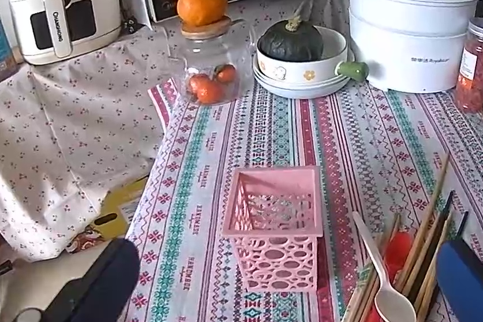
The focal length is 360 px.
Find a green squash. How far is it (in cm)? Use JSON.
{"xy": [294, 39], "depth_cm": 53.8}
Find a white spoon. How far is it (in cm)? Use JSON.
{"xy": [393, 305], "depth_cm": 28.2}
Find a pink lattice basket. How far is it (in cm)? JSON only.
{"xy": [277, 247], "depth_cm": 27.3}
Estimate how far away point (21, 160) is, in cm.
57.9
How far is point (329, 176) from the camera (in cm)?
44.2
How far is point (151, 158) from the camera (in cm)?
76.2
